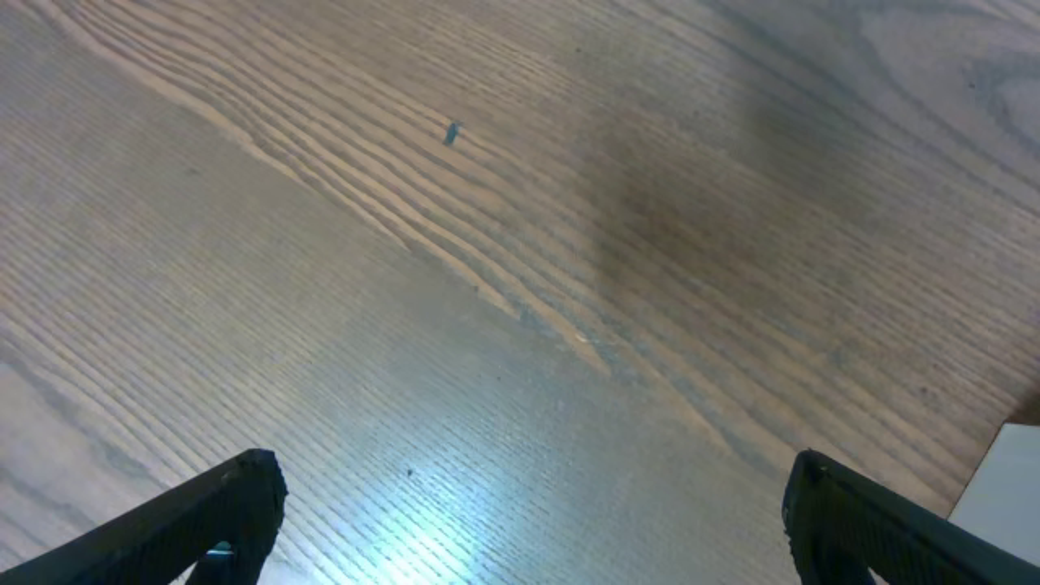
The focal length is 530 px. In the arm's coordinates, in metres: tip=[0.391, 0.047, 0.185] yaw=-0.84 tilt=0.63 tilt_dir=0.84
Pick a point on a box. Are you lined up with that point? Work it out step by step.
Box: pixel (1000, 494)
Where the gripper would land, going straight down: (547, 414)
Offset right in the picture: about 0.224 m
Offset up in the picture: about -0.036 m
Picture right, in the arm's axes = (cos(yaw), sin(yaw)) = (cos(-0.84), sin(-0.84)) = (0.667, -0.745)
Picture up, in the arm's axes = (-sin(yaw), cos(yaw)) = (0.745, 0.667)
Move = offset right * picture right + offset up * picture up = 0.224 * (0.667, -0.745) + (-0.036) * (0.745, 0.667) = (0.123, -0.191) m
Target = tip + move = (0.391, 0.047) + (0.123, -0.191) = (0.514, -0.144) m
Distance to move = sqrt(0.123^2 + (-0.191)^2) = 0.227 m
Lined up (within 0.02 m)? 0.227 >= 0.02, so no
